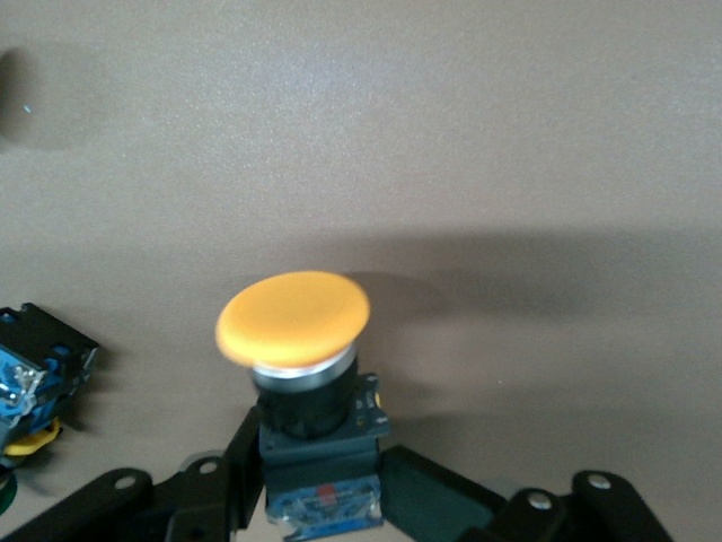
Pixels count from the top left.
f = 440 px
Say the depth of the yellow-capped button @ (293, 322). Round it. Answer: 12 cm.
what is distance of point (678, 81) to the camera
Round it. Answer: 14 cm.
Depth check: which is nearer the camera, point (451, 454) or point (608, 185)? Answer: Point (608, 185).
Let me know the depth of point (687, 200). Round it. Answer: 14 cm.
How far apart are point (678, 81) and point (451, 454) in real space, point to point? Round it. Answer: 15 cm.
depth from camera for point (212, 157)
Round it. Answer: 15 cm.
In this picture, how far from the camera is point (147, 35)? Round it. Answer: 15 cm.
